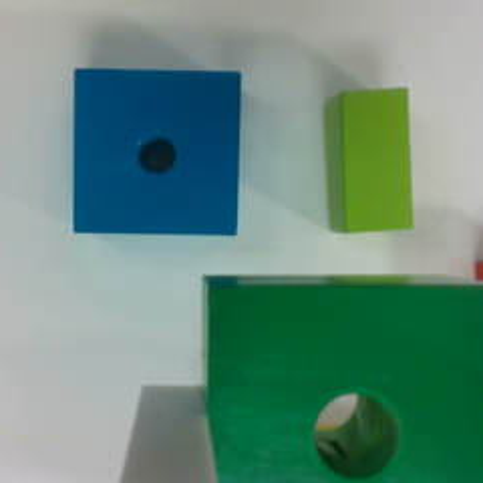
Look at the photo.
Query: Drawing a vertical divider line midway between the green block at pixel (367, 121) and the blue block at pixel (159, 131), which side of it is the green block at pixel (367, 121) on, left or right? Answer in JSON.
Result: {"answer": "right"}
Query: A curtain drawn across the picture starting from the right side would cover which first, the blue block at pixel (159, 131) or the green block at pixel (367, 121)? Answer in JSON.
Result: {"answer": "the green block"}
